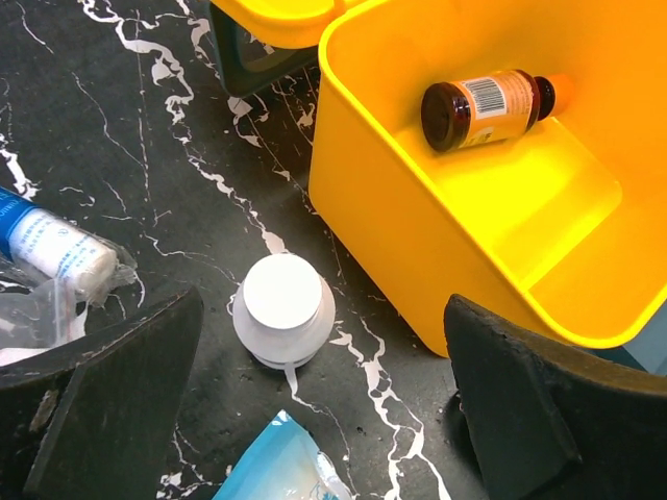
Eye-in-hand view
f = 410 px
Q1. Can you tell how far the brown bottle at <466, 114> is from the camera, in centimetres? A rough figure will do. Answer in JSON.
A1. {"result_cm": 25}

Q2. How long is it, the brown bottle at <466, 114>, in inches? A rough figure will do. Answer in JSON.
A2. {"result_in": 4}

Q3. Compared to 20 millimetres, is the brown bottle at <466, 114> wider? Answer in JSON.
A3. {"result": true}

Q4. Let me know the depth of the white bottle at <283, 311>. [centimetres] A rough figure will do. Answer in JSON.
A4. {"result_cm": 15}

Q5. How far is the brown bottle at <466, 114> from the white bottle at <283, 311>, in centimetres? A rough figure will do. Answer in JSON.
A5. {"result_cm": 18}

